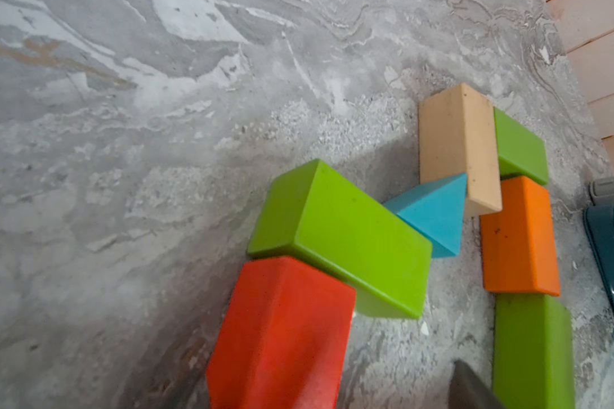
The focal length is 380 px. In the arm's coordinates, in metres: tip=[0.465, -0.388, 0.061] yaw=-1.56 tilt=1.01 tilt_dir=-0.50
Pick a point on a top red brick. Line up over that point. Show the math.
Top red brick: pixel (278, 347)
Going straight down, the gripper lands at: (315, 377)
Offset right in the picture ≈ -0.012 m
Offset up in the picture ≈ 0.007 m
Picture right, in the arm's axes = (cos(yaw), sin(yaw)) = (cos(-1.56), sin(-1.56)) = (0.011, -1.000)
Picture up, in the arm's axes = (-sin(yaw), cos(yaw)) = (1.000, 0.011)
Move = offset right × picture right + offset up × picture up = -0.012 × (0.011, -1.000) + 0.007 × (1.000, 0.011) = (0.007, 0.012) m
Goal = tip + move = (0.465, -0.388) + (0.007, 0.012) = (0.472, -0.376) m
Length of the move = √(0.007² + 0.012²) = 0.014 m
Lined up already (within 0.02 m)? 0.014 < 0.02, so yes
